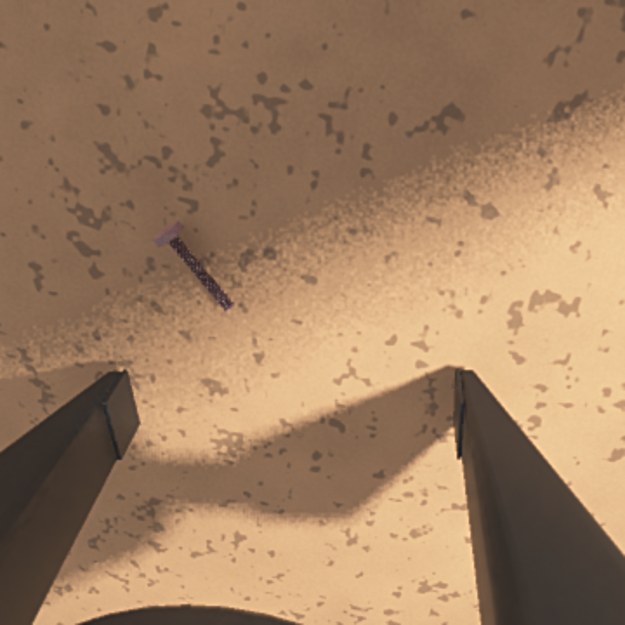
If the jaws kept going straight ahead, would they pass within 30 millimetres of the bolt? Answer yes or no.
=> no
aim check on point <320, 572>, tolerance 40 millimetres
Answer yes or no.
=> no
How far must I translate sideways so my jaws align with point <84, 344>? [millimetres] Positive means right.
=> -54
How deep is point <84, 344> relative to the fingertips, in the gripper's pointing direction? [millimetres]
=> 8
